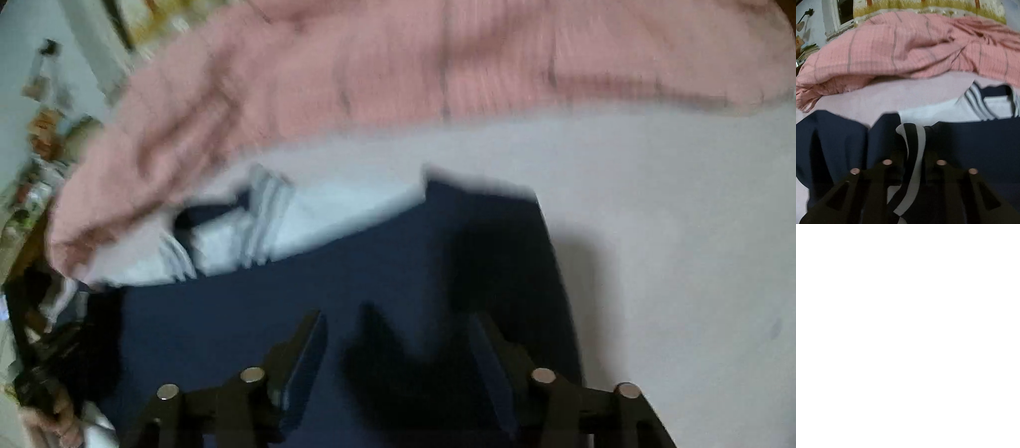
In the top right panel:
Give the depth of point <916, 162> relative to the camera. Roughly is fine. 9 cm
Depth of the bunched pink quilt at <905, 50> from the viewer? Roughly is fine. 24 cm
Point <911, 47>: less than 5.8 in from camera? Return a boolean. False
